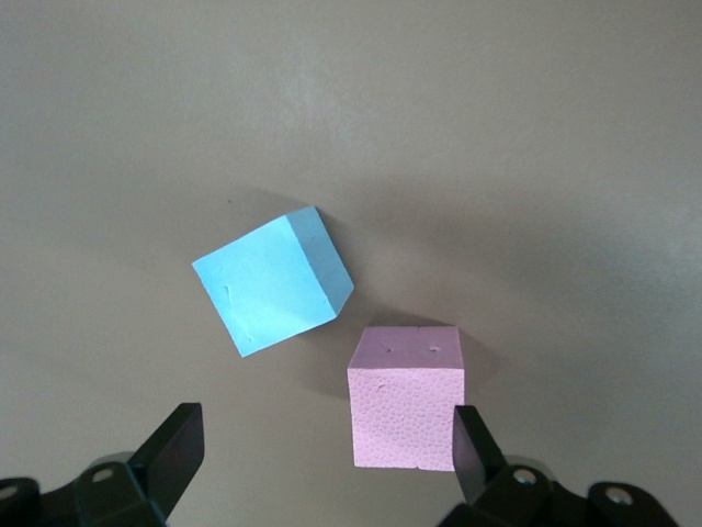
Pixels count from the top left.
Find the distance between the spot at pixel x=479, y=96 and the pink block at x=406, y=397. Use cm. Just about 17.3 cm.
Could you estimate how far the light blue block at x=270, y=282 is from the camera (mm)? 222 mm from the camera.
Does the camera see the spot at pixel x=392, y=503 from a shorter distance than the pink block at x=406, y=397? no
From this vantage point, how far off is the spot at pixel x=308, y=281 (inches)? The spot at pixel x=308, y=281 sits about 8.6 in away.
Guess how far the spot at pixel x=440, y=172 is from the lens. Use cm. Somewhere near 25.3 cm.
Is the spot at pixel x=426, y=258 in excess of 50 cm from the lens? no
